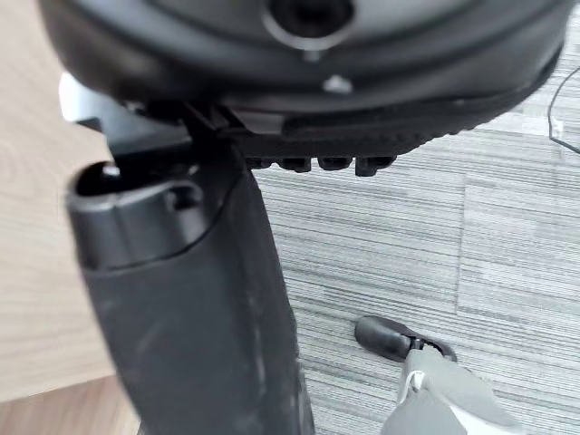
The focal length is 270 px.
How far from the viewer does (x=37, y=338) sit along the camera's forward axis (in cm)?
34.0

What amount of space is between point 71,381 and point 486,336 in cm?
72.9

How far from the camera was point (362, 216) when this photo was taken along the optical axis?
66.2 cm

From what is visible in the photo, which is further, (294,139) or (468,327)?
(468,327)

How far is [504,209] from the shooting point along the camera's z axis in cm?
61.3

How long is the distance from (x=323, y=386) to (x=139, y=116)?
642 millimetres

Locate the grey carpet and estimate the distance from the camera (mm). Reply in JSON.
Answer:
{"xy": [434, 236], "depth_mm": 621}

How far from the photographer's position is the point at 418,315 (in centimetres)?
58.0

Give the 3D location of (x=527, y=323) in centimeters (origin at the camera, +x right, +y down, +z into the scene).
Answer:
(46.2, 19.9, 54.2)

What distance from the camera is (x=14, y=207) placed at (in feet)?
0.963

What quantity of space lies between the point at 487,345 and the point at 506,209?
11.70 inches

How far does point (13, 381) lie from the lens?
1.034 feet

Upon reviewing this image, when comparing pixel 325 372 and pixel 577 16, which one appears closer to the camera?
pixel 325 372

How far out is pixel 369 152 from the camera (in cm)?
7.8

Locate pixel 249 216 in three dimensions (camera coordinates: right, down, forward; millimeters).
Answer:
(-10, -1, 58)

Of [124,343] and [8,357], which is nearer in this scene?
[124,343]

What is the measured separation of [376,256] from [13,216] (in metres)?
0.605

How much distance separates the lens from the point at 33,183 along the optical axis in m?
0.310
